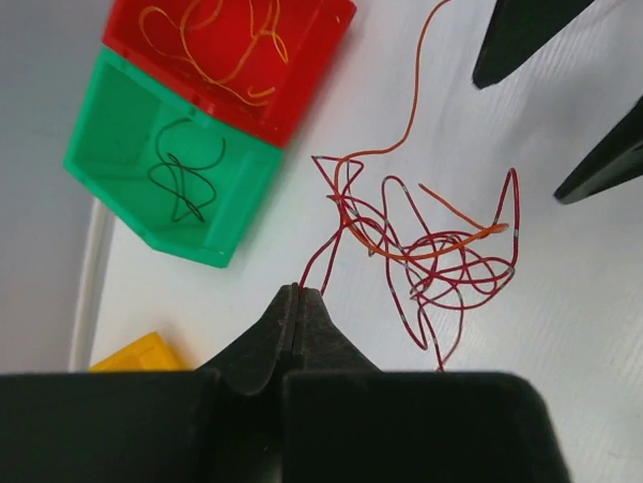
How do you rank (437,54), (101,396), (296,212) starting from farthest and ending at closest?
(296,212) > (437,54) > (101,396)

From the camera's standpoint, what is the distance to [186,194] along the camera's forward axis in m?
0.425

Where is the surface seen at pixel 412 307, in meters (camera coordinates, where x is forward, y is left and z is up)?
(0.333, -0.072, -0.053)

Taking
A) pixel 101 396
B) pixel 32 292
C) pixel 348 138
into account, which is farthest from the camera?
pixel 32 292

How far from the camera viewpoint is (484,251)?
30.7 centimetres

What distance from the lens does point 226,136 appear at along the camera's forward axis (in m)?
0.323

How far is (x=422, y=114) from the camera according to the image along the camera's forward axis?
320 millimetres

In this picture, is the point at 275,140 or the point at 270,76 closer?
the point at 275,140

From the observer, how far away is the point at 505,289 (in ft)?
0.991

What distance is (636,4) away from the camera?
0.258 metres

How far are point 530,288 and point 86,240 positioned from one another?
0.489 meters

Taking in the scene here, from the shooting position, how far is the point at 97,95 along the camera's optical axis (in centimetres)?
37.1

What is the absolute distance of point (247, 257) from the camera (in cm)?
40.1

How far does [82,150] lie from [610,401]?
18.66 inches

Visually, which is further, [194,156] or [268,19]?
[194,156]

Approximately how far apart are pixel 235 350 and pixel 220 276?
0.341m

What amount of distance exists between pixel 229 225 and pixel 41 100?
0.242 m

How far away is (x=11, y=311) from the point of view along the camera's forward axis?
0.461 m

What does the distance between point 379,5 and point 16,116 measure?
0.352 meters

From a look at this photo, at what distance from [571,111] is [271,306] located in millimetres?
259

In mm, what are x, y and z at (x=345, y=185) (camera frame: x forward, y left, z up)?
(352, -20, 46)

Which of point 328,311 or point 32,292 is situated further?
point 32,292

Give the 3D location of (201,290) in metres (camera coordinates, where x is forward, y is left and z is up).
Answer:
(0.430, 0.124, -0.051)
